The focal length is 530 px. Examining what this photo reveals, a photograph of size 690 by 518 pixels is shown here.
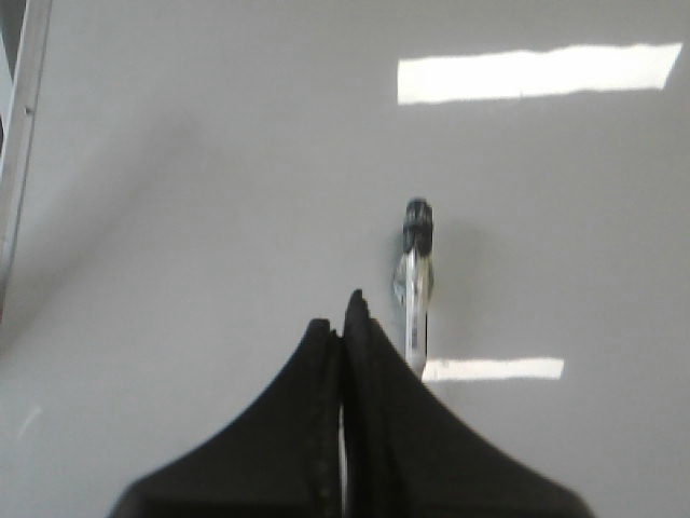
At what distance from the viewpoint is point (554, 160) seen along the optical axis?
428 millimetres

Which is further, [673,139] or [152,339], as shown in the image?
[673,139]

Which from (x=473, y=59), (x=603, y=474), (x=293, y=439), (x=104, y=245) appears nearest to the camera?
(x=293, y=439)

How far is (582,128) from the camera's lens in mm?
436

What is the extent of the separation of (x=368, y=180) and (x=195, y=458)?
37.0 cm

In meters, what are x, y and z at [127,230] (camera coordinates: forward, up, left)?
(0.415, 0.004, 0.170)

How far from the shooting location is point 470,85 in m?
0.449

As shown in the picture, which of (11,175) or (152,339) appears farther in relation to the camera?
(11,175)

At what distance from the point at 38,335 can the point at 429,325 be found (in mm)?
287

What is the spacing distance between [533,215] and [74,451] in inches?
14.69

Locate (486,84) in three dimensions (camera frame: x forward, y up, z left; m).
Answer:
(0.449, 0.127, -0.119)

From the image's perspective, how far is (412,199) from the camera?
16.53 inches

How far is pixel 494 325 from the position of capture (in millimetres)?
388

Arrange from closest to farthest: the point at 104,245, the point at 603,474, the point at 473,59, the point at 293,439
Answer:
the point at 293,439 → the point at 603,474 → the point at 104,245 → the point at 473,59

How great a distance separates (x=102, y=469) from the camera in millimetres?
361

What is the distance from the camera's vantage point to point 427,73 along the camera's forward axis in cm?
45.4

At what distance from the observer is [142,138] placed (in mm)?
440

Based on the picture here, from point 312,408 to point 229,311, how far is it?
0.324m

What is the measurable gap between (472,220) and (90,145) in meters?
0.317

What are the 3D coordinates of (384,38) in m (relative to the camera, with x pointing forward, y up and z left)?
(0.465, 0.172, -0.034)

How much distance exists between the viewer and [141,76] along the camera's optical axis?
1.502 feet

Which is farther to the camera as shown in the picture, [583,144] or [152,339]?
[583,144]
